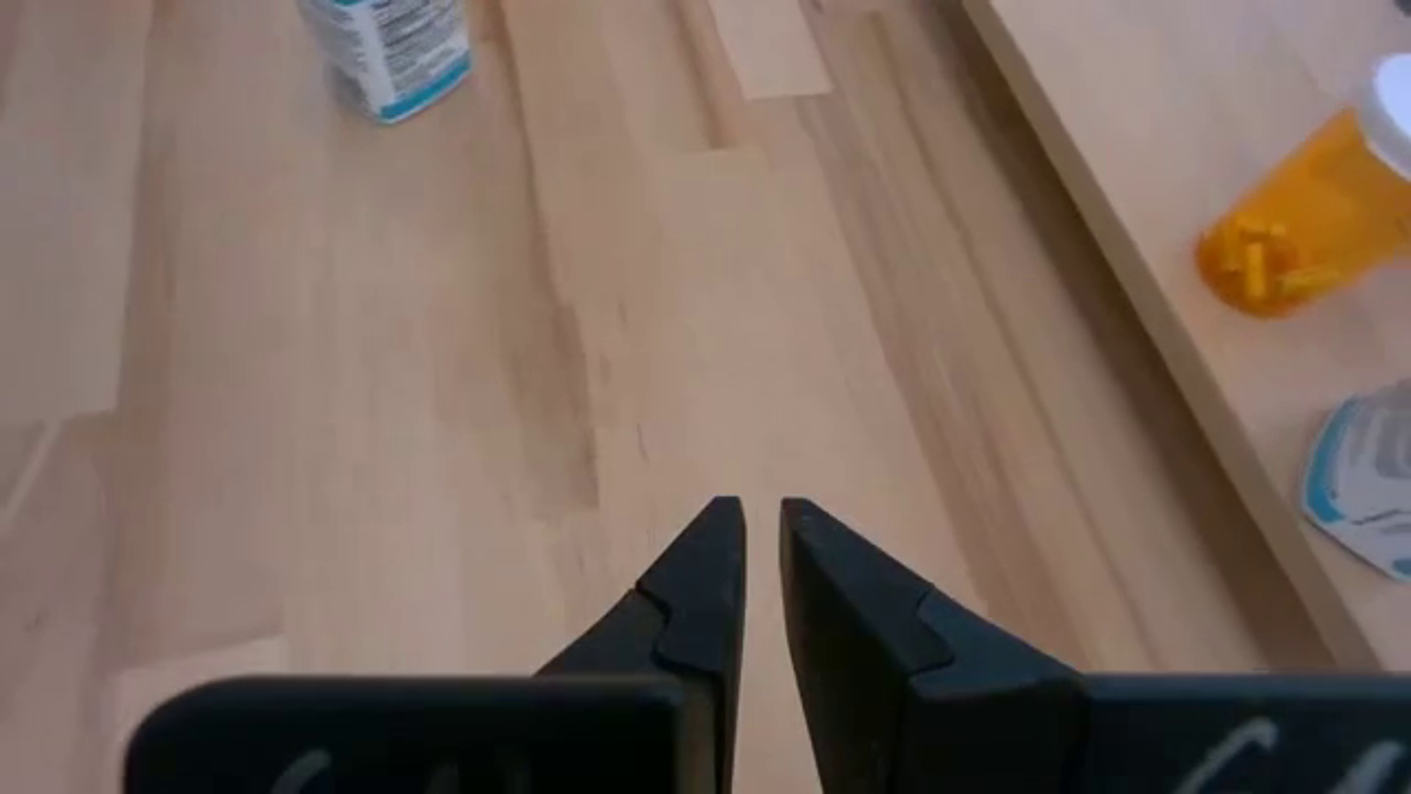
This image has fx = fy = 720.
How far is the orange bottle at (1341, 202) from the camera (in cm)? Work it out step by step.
Actual size ~ 3.9 cm
Edges: (1295, 155), (1393, 257)
Size in pixels = sqrt((1393 - 1295)**2 + (257 - 155)**2) = 141 px
Depth = focal length * actual size / size in pixels = 720 * 3.9 / 141 = 19.9 cm
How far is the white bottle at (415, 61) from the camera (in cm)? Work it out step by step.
Actual size ~ 5.3 cm
Edges: (331, 61), (470, 61)
Size in pixels = 470 - 331 = 139 px
Depth = focal length * actual size / size in pixels = 720 * 5.3 / 139 = 27.5 cm
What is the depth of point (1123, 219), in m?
0.244
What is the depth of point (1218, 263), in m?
0.231
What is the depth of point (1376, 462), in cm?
18.4
